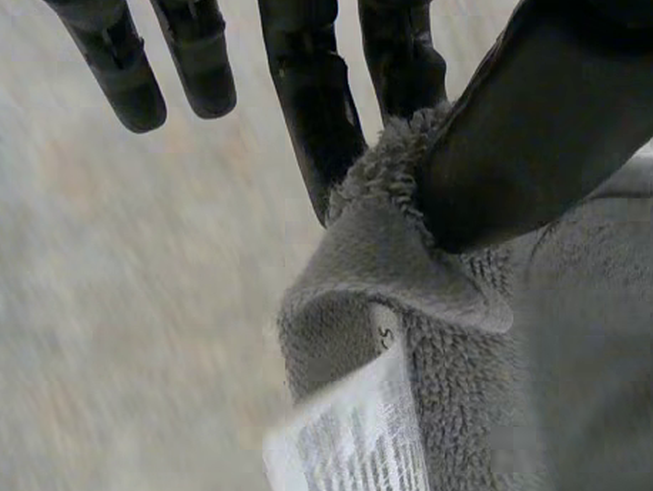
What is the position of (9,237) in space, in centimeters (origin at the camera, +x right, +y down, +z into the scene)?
(-27.7, -0.6, 51.6)

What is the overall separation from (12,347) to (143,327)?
0.361ft

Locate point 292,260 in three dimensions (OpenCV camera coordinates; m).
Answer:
(-0.031, 0.015, 0.538)

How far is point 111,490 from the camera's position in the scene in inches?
19.95

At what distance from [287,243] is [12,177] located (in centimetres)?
24.7

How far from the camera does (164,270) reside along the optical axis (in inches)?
20.71

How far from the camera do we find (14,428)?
1.651 feet

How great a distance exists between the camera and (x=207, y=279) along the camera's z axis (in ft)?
1.74

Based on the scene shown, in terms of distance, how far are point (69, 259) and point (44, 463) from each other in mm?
180

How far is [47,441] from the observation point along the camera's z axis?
50.5cm

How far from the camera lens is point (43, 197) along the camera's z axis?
0.52 m

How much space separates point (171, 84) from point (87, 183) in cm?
11.8

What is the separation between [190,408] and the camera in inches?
20.42

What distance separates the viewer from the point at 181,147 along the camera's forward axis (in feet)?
1.76

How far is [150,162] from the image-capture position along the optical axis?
53.2 centimetres

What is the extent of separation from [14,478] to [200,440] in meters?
0.16

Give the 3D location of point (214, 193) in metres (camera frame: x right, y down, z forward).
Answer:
(-0.103, -0.048, 0.536)

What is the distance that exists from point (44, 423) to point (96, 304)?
11.2 cm
